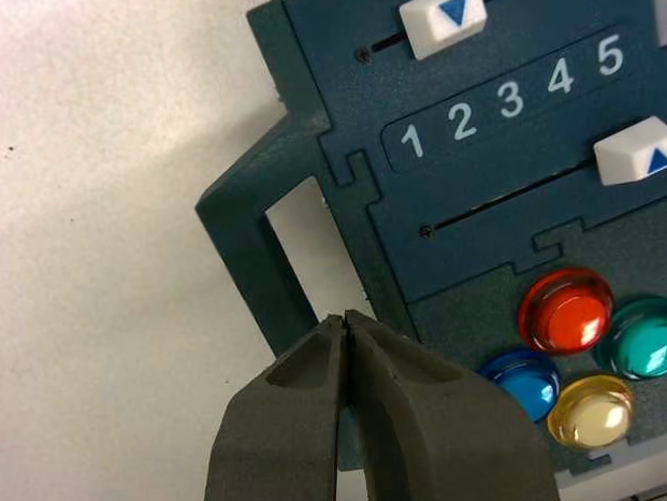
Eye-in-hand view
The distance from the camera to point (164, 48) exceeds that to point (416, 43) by 7.5 centimeters.
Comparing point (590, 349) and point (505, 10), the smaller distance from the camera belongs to point (505, 10).
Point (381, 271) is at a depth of 14.9 centimeters.
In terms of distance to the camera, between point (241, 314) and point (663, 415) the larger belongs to point (241, 314).
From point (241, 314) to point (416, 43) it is 16.8 centimeters.
